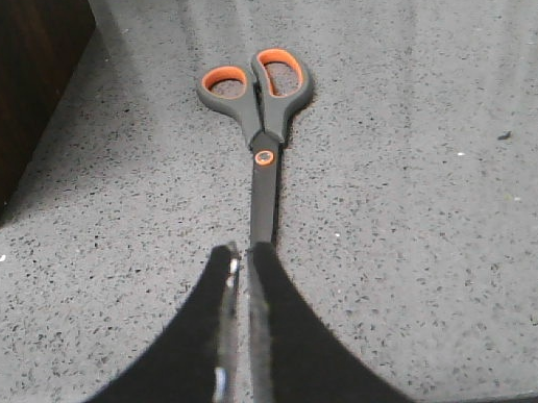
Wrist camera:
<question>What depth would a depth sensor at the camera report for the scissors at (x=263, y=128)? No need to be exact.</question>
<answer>31cm</answer>
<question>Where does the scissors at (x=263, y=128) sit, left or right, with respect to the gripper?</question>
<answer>right</answer>
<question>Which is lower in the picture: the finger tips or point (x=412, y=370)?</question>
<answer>point (x=412, y=370)</answer>
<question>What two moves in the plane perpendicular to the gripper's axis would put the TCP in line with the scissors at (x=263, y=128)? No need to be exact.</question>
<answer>right 2cm and down 3cm</answer>
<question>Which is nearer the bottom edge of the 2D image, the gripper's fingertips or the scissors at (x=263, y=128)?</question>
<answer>the gripper's fingertips</answer>
